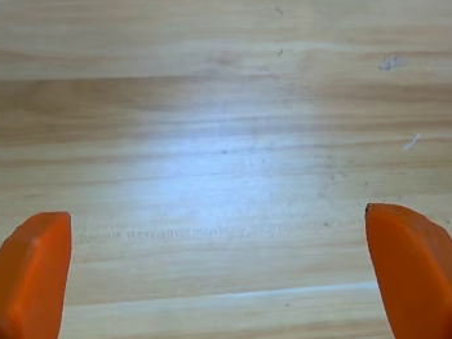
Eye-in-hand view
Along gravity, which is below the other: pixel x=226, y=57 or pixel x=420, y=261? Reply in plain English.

Of pixel x=226, y=57 and pixel x=420, y=261, pixel x=226, y=57 is lower.

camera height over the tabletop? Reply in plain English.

The lens's height over the tabletop is 297 millimeters.

